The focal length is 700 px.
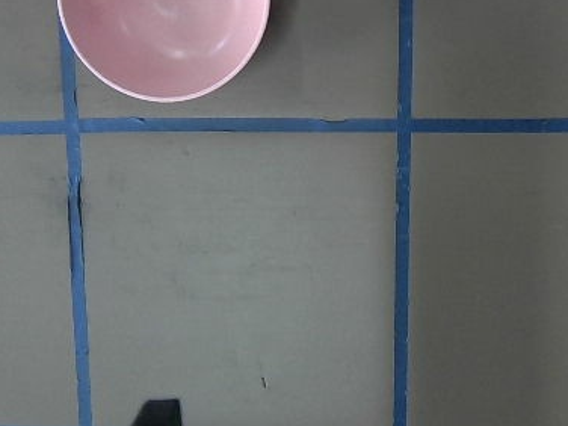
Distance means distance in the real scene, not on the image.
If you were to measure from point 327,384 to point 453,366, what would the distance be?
96mm

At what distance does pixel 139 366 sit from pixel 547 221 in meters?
0.322

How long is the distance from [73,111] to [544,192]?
34.4 cm

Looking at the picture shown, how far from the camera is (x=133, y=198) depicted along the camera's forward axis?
522 millimetres

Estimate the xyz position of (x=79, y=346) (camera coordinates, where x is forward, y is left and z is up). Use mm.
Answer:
(551, 154, -100)

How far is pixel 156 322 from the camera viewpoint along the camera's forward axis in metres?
0.540

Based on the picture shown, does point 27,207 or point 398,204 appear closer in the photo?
point 398,204

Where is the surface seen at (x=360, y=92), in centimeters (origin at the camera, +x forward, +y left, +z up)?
(48.7, -5.4, 8.5)

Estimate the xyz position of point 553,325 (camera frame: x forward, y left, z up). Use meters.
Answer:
(0.505, -0.197, -0.083)

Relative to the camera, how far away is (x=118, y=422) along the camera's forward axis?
0.560 metres

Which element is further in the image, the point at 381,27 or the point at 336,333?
the point at 336,333

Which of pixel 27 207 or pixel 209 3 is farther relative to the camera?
pixel 27 207

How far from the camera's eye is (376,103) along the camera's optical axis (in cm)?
48.7

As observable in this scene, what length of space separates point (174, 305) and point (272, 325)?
0.075 m

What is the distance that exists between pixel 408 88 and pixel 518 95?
77 millimetres

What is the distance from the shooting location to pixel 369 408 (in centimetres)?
53.4

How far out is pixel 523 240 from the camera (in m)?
0.495

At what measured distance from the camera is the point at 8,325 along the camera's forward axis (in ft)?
1.819

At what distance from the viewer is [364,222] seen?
506 millimetres

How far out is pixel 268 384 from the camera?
540mm

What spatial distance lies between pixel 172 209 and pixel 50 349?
0.480 feet
